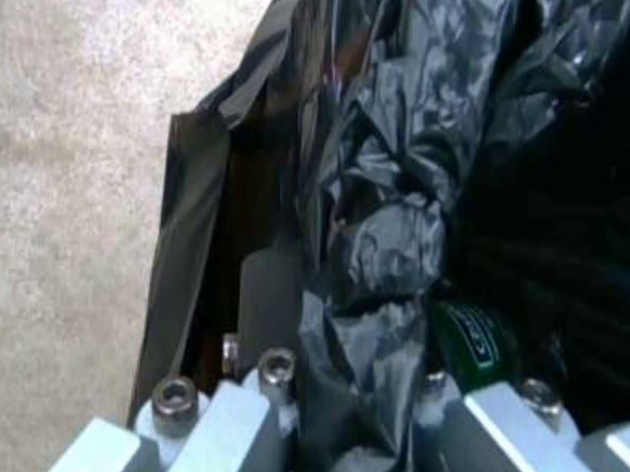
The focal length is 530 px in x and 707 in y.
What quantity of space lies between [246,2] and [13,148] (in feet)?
1.170

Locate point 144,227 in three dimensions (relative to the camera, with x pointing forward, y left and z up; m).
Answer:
(0.522, 0.174, 0.006)

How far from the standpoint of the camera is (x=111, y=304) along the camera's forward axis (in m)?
0.477

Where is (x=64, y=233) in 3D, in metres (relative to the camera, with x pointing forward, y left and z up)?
(0.478, 0.237, 0.002)

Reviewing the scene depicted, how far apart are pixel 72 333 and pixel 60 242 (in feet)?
0.223

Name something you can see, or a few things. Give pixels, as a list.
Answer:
- bag (389, 211)
- green-labelled bottle (472, 344)

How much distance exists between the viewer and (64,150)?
19.95 inches

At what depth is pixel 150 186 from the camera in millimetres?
543

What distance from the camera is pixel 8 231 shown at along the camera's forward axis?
451mm

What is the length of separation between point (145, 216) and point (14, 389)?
0.176 metres

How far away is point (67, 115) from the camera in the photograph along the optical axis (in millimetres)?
521

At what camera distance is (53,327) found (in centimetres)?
44.3

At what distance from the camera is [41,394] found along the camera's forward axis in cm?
42.0

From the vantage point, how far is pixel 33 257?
0.455 m
